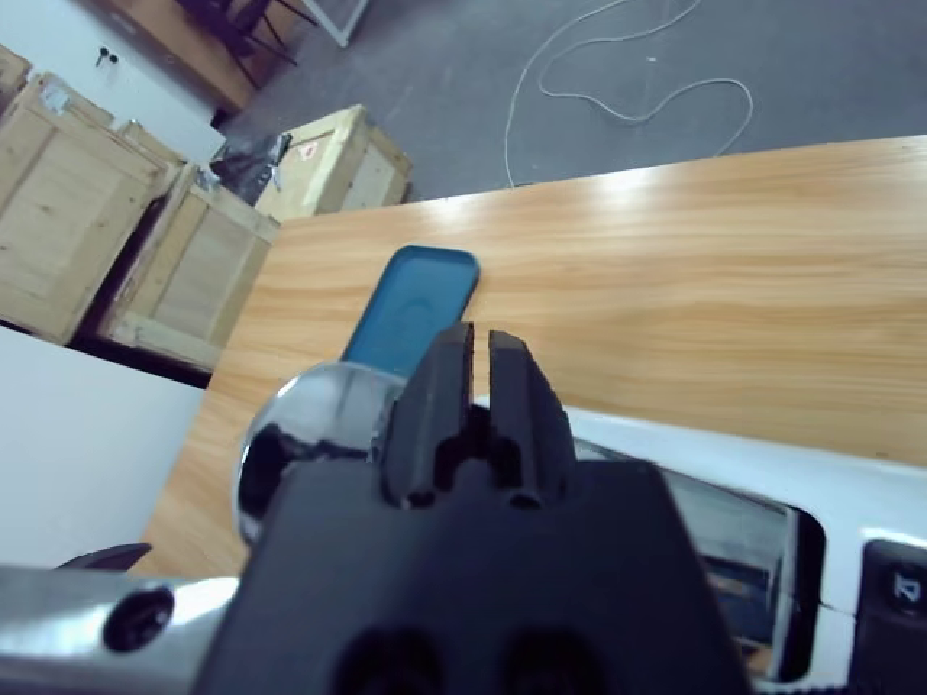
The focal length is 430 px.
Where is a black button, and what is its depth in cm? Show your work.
Pixel: (903, 579)
Edge pixels: (904, 563), (904, 613)
Span in pixels = 613 - 563 = 50 px
Actual span ≈ 1.3 cm
Depth = focal length × actual span / span in pixels = 430 × 1.3 / 50 = 11.2 cm
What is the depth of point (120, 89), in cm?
308.3
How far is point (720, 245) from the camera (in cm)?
39.2
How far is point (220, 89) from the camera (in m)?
3.412
